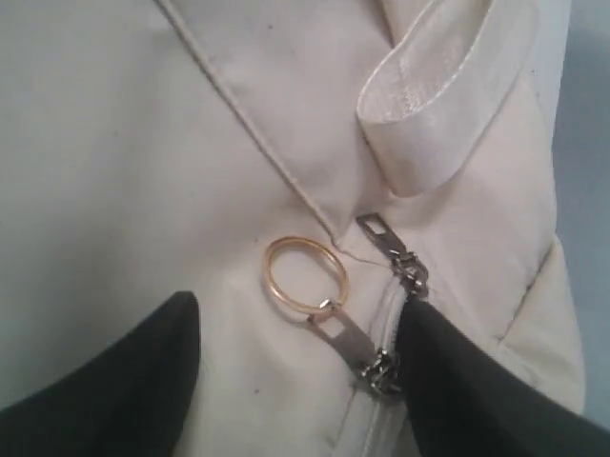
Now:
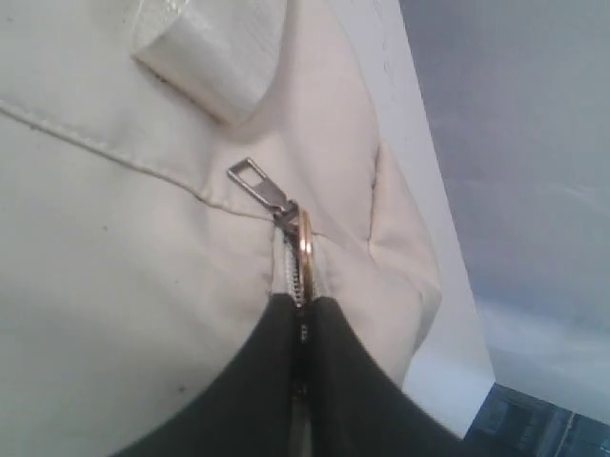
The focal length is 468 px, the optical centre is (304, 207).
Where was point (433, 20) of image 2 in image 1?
[585, 133]
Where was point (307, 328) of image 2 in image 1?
on the gripper
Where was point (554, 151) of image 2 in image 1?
out of view
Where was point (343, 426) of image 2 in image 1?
on the gripper
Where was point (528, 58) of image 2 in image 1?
out of view
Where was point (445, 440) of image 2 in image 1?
on the gripper
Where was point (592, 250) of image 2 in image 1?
out of view
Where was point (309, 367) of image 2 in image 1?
on the gripper
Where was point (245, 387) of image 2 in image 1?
on the gripper
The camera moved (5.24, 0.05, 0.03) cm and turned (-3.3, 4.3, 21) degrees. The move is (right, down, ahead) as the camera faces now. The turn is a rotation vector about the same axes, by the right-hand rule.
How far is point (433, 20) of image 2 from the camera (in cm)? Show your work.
Match in image 1: (585, 133)
Lens distortion: small
With the camera's turn undone = (585, 133) rotated by (3.3, -4.3, -21) degrees = (496, 21)
Disparity in x = 496 - 433 = 63 px
Pixels from centre = 496 - 304 = 192 px
Depth = (focal length * move right - pixels from centre * move ahead) / disparity = (468 * 5.24 - 192 * 0.03) / 63 = (2452.32 - 5.76) / 63 = 2446.56 / 63 = 38.8 cm
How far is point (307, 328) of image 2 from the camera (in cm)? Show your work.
Match in image 1: it moves with the camera, so can't triangulate
Estimated depth ~ 10.6 cm
